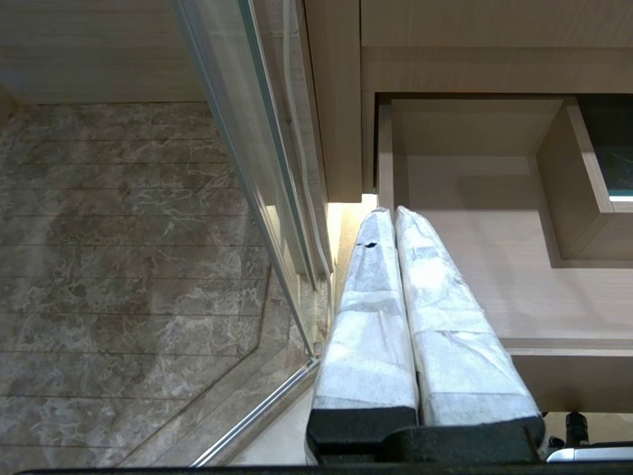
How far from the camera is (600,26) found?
0.426 metres

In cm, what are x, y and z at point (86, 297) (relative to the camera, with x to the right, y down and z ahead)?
(-42.6, 11.2, 83.5)

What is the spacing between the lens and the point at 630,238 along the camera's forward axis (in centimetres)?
50.4

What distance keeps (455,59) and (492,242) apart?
254 mm

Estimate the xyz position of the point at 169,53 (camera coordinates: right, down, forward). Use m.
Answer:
(-0.334, -0.420, 1.016)

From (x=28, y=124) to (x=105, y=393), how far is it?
0.751m

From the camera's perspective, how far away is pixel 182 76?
1.063 m

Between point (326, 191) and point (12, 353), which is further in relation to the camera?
point (12, 353)

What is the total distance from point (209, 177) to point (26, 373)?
0.493 meters

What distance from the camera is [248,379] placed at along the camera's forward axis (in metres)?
0.727

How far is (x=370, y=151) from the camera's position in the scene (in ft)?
1.977

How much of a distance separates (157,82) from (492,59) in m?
0.865

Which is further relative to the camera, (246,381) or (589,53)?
(246,381)

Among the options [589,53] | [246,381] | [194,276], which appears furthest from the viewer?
[194,276]

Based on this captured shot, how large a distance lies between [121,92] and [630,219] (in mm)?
1116

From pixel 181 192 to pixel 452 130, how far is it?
604 mm

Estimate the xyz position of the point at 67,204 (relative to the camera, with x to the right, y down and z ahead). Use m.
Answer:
(-0.529, -0.069, 0.966)

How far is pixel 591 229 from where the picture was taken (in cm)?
49.3

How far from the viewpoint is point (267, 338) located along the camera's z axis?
30.20 inches

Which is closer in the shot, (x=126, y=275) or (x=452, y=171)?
(x=452, y=171)

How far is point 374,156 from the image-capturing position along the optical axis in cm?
61.5

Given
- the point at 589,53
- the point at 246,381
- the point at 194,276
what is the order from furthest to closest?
the point at 194,276 > the point at 246,381 > the point at 589,53

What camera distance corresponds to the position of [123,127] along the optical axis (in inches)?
43.04
